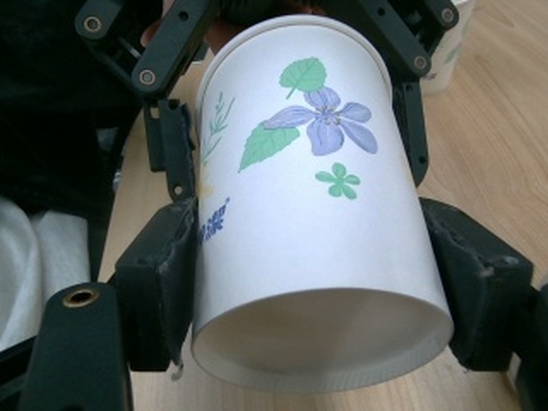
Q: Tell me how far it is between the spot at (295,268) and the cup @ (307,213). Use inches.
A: 0.4 in
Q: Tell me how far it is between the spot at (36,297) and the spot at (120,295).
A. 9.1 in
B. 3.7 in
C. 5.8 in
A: A. 9.1 in
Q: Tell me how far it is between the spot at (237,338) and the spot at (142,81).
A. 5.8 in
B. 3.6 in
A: B. 3.6 in
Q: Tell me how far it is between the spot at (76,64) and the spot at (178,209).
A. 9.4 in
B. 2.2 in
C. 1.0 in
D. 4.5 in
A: A. 9.4 in
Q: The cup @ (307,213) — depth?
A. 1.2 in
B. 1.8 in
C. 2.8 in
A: C. 2.8 in
